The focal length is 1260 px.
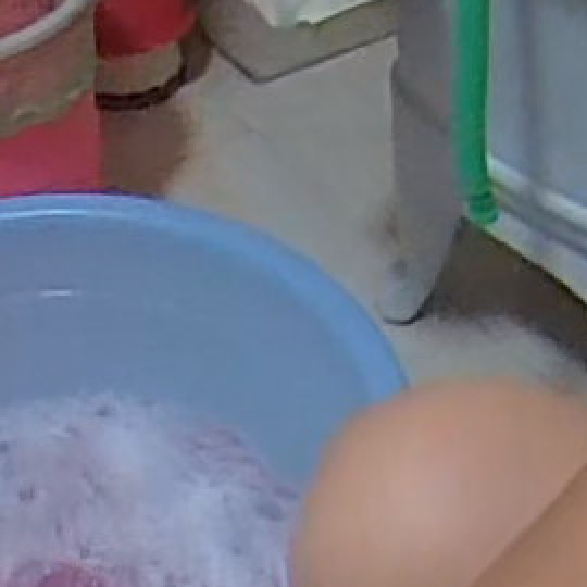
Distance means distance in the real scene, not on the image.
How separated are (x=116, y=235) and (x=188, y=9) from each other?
0.552 metres

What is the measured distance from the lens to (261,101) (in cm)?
140.6

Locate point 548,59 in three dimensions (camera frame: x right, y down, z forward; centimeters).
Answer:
(15.6, -14.3, 77.4)

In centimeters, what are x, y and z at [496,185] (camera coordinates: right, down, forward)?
(13.9, -7.4, 86.6)

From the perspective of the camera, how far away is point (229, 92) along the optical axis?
1402 mm

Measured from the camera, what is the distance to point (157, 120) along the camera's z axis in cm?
134.7

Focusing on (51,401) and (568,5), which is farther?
(51,401)

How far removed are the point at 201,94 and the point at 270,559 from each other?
651mm

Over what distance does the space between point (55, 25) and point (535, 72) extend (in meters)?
0.424

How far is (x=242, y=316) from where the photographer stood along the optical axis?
94.1cm

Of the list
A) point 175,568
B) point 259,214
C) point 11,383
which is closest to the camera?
point 175,568

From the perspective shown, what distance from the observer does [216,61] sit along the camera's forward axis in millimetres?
1433

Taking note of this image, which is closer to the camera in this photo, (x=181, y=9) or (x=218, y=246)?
(x=218, y=246)

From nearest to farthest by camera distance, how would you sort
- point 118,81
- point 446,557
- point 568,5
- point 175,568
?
point 446,557
point 568,5
point 175,568
point 118,81

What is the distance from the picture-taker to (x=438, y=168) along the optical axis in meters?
0.989

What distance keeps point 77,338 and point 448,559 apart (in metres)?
0.600

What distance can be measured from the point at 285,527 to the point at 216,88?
64.2 centimetres

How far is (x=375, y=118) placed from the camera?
1.343m

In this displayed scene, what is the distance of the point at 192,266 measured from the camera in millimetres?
935

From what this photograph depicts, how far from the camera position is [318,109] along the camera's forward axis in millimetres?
1371

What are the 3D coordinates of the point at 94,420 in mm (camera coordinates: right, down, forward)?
(-158, 101, 1002)

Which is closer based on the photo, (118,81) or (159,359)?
(159,359)

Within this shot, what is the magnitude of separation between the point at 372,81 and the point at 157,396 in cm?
54.9
